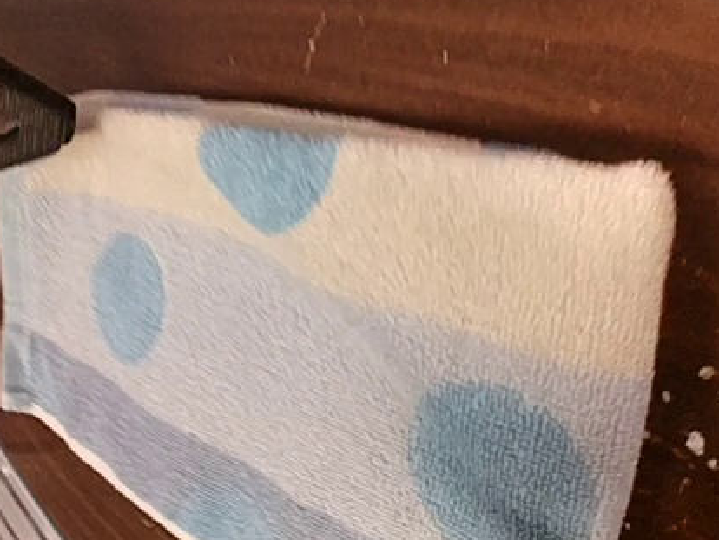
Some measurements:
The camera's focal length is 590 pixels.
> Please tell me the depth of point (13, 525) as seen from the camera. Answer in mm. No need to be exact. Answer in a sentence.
Seen from the camera, point (13, 525) lies at a depth of 279 mm.
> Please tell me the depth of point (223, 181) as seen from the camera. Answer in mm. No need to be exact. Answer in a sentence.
Seen from the camera, point (223, 181) lies at a depth of 155 mm.
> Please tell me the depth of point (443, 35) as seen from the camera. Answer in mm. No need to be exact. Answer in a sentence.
Seen from the camera, point (443, 35) lies at a depth of 146 mm.
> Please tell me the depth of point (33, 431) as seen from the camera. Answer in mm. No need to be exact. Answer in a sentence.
Seen from the camera, point (33, 431) lies at a depth of 260 mm.
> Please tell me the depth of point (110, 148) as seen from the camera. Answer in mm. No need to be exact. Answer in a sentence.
Seen from the camera, point (110, 148) lies at a depth of 188 mm.
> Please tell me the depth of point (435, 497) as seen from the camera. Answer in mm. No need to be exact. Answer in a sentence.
Seen from the camera, point (435, 497) lies at a depth of 126 mm.
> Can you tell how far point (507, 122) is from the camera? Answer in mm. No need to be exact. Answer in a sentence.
The distance from the camera to point (507, 122) is 136 mm.
